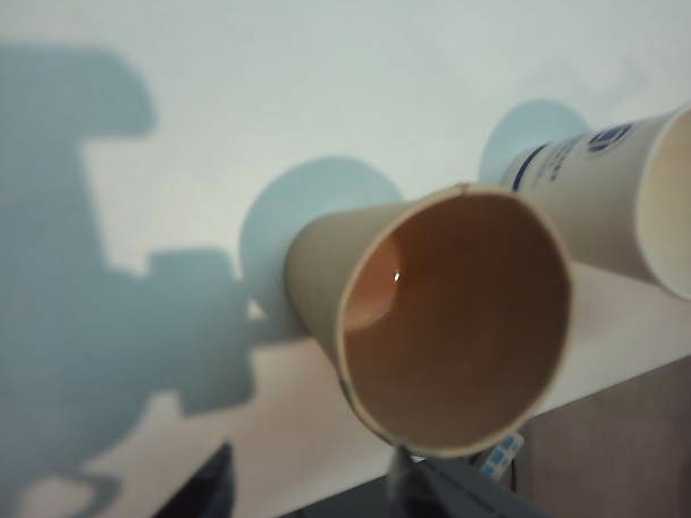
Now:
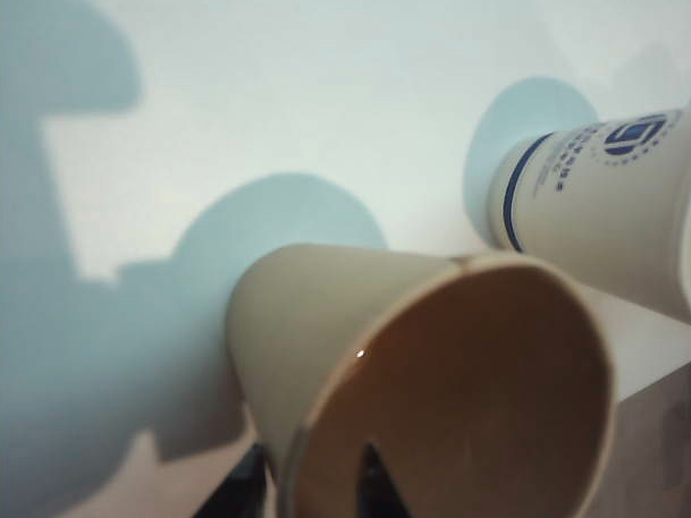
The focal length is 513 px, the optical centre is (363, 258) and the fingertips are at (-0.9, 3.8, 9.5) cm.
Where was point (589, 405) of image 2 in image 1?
[558, 314]
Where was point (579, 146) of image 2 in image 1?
[569, 148]
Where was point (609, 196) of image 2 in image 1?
[588, 181]
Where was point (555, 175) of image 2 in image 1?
[550, 169]
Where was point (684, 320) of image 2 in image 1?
[647, 281]
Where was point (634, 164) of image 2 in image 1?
[608, 156]
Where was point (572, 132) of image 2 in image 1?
[565, 139]
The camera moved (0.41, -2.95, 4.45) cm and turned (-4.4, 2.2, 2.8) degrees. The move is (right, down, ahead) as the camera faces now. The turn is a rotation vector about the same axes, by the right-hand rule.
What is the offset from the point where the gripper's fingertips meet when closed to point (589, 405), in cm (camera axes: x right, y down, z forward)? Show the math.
Match in image 1: (558, 314)
Lens distortion: small
Without the rotation = (558, 314) rotated by (4.4, -2.2, -2.8) degrees = (536, 265)
Shift in y = 265 − 405 = -140 px
Pixels from centre = 265 − 258 = 7 px
Depth = (focal length × move down − pixels from centre × move ahead) / shift = (513 × (-2.95) − 7 × 4.45) / (-140) = (-1513.35 − 31.15) / (-140) = -1544.5 / (-140) = 11.0 cm
Right of the camera = (x − centre x) × depth / focal length = (589 − 363) × 11.0 / 513 = 4.8 cm
Down from the camera = (y − centre y) × depth / focal length = (405 − 258) × 11.0 / 513 = 3.2 cm
From the fingertips = (right, down, depth) − fingertips = (4.8, 3.2, 11.0) − (-0.9, 3.8, 9.5) = (5.7, -0.6, 1.5) cm
Is that point where the fingertips would close? no
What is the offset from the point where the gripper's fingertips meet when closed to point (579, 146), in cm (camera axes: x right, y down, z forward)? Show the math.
Match in image 1: (569, 148)
Lens distortion: small
Without the rotation = (569, 148) rotated by (4.4, -2.2, -2.8) degrees = (544, 98)
Shift in y = 98 − 146 = -48 px
Pixels from centre = 98 − 258 = -160 px
Depth = (focal length × move down − pixels from centre × move ahead) / shift = (513 × (-2.95) − (-160) × 4.45) / (-48) = (-1513.35 − (-712)) / (-48) = -801.35 / (-48) = 16.7 cm
Right of the camera = (x − centre x) × depth / focal length = (579 − 363) × 16.7 / 513 = 7.0 cm
Down from the camera = (y − centre y) × depth / focal length = (146 − 258) × 16.7 / 513 = -3.6 cm
From the fingertips = (right, down, depth) − fingertips = (7.0, -3.6, 16.7) − (-0.9, 3.8, 9.5) = (7.9, -7.4, 7.2) cm
Is that point where the fingertips would close? no
